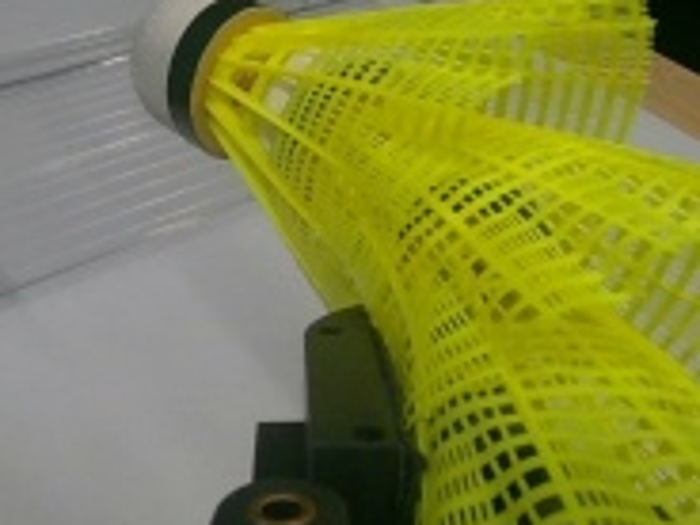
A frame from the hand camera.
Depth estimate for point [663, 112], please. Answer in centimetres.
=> around 44 cm
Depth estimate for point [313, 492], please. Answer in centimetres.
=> around 7 cm
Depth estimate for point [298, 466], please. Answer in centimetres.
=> around 8 cm
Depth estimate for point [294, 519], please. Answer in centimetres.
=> around 7 cm
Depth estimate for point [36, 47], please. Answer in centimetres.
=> around 40 cm
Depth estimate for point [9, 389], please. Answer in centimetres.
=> around 25 cm
